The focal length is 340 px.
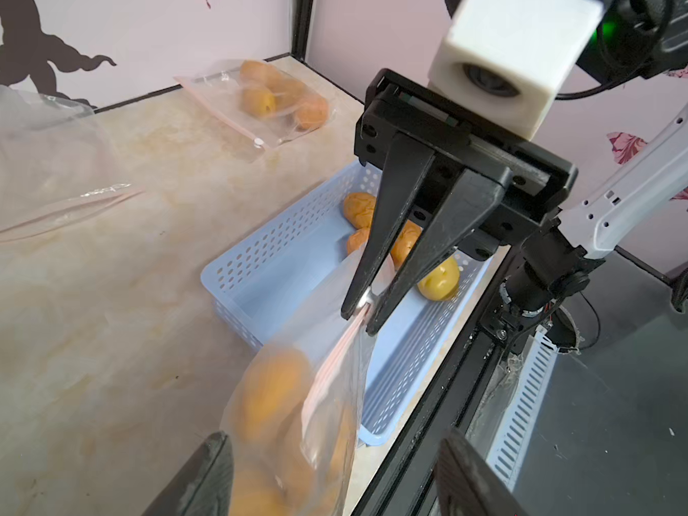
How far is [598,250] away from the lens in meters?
0.432

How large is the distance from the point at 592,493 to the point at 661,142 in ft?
1.263

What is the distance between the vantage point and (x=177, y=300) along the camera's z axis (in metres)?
0.434

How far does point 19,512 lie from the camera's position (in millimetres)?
287

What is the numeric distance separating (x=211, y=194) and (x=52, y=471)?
0.380 m

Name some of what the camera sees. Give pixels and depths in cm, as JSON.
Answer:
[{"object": "empty bag", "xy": [37, 144], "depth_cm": 51.1}]

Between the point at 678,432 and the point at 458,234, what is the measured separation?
599 mm

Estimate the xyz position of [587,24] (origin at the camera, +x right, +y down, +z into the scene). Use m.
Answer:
(0.054, -0.049, 0.079)

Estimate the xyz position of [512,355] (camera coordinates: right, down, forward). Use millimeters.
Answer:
(243, 132, 510)

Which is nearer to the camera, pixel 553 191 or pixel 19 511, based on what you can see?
pixel 553 191

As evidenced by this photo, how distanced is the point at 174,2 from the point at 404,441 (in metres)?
0.814

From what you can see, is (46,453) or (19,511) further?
(46,453)

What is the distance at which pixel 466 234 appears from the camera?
15.1cm

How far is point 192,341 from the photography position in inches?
16.11

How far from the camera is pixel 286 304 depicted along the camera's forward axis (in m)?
0.469

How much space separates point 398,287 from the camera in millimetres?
153

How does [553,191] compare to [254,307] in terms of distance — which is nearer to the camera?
[553,191]

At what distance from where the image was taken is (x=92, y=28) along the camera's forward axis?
56.8 centimetres
